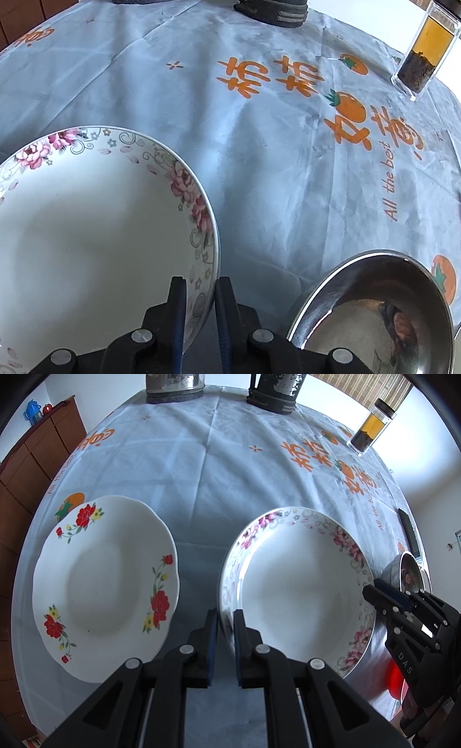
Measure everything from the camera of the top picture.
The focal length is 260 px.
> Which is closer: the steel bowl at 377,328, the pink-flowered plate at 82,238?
The nearer one is the steel bowl.
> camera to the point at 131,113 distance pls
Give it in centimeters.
Close to 22.6 cm.
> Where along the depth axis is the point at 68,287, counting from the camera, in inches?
The camera is 5.1 in from the point at 68,287.
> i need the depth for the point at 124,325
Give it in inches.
4.9 in.
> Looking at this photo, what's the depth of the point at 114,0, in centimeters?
About 40.8 cm from the camera.
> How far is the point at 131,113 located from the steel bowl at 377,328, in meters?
My estimate is 0.256 m.
